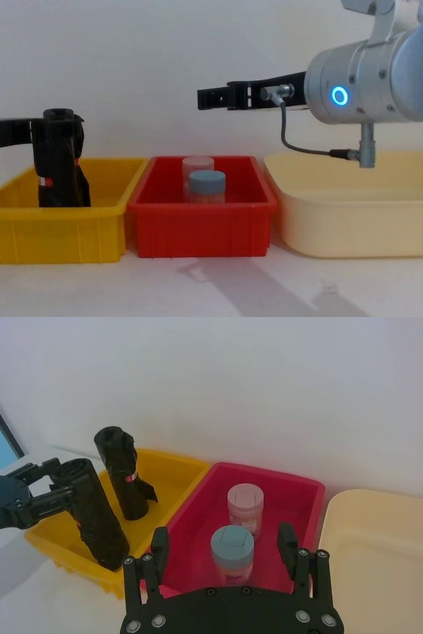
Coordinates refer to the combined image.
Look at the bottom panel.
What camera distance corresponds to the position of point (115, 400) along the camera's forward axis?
0.490 meters

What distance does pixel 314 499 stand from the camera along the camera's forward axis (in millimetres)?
360

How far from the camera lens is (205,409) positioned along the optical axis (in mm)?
417

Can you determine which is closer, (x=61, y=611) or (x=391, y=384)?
(x=391, y=384)

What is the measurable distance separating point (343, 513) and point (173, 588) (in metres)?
0.262

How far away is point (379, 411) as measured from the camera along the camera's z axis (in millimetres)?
307

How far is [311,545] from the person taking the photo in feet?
0.978

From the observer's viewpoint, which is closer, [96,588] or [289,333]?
[289,333]

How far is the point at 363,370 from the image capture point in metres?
0.290

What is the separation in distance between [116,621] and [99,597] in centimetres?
4.4

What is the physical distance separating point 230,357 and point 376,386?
182mm

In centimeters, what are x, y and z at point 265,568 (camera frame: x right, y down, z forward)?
(7.3, 12.9, 35.8)

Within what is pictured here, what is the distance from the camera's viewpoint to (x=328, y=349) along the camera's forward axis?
0.963 feet

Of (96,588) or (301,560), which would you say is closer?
(301,560)

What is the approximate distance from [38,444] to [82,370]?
35.6 cm

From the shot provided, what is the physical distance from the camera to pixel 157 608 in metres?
0.104

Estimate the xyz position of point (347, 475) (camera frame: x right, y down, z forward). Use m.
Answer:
(0.195, 0.000, 0.373)
